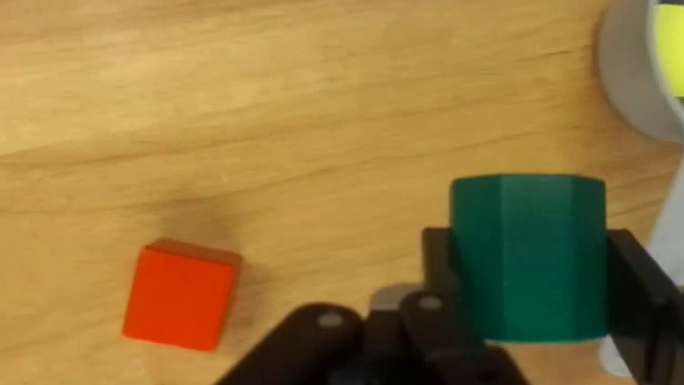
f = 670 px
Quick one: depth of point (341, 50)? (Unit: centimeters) around 26.6 cm
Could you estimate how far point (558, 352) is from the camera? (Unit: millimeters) around 279 mm
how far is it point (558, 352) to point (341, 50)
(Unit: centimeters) around 15.5 cm
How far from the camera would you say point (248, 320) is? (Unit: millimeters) around 270 mm
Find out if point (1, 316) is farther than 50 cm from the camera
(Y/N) N
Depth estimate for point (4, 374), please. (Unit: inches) around 10.5 in
